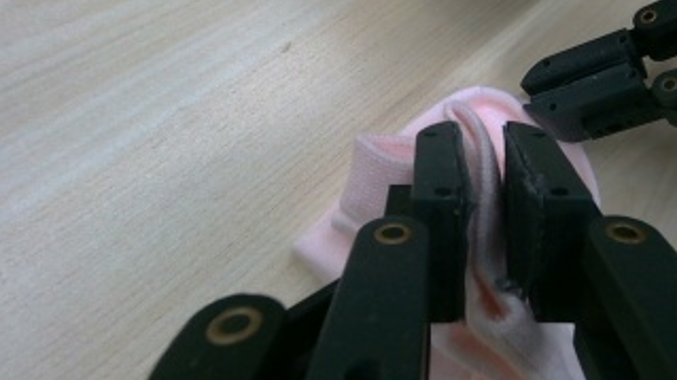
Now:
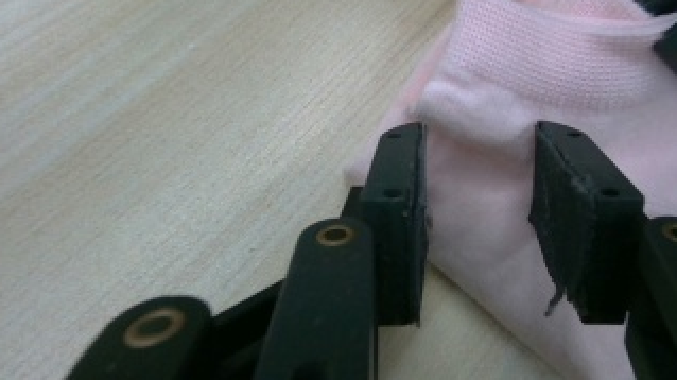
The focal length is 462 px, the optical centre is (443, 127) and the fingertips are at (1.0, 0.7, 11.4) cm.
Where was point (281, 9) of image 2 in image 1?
[264, 80]
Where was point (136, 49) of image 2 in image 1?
[128, 103]
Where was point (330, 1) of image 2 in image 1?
[308, 77]
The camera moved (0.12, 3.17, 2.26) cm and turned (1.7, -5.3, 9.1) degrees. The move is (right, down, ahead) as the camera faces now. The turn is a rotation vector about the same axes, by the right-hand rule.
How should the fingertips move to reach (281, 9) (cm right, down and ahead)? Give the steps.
Match in image 1: (264, 80)
Lens distortion: small
With the camera's turn undone = (264, 80) rotated by (-1.7, 5.3, -9.1) degrees = (308, 120)
Shift in y = 120 - 9 = 111 px
Pixels from centre = 120 - 127 = -7 px
Depth = (focal length · move down - pixels from centre · move ahead) / shift = (462 · 3.17 - (-7) · 2.26) / 111 = (1464.54 - (-15.82)) / 111 = 1480.36 / 111 = 13.3 cm
Right of the camera = (x - centre x) · depth / focal length = (281 - 443) · 13.3 / 462 = -4.7 cm
Down from the camera = (y - centre y) · depth / focal length = (9 - 127) · 13.3 / 462 = -3.4 cm
From the fingertips = (right, down, depth) - fingertips = (-4.7, -3.4, 13.3) - (1.0, 0.7, 11.4) = (-5.7, -4.1, 1.9) cm
Between the fingers? no
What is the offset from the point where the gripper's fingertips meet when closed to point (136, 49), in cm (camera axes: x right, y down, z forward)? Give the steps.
Match in image 1: (128, 103)
Lens distortion: small
With the camera's turn undone = (128, 103) rotated by (-1.7, 5.3, -9.1) degrees = (188, 162)
Shift in y = 162 - 49 = 113 px
Pixels from centre = 162 - 127 = 35 px
Depth = (focal length · move down - pixels from centre · move ahead) / shift = (462 · 3.17 - 35 · 2.26) / 113 = (1464.54 - 79.1) / 113 = 1385.44 / 113 = 12.3 cm
Right of the camera = (x - centre x) · depth / focal length = (136 - 443) · 12.3 / 462 = -8.2 cm
Down from the camera = (y - centre y) · depth / focal length = (49 - 127) · 12.3 / 462 = -2.1 cm
From the fingertips = (right, down, depth) - fingertips = (-8.2, -2.1, 12.3) - (1.0, 0.7, 11.4) = (-9.2, -2.8, 0.9) cm
Between the fingers? no
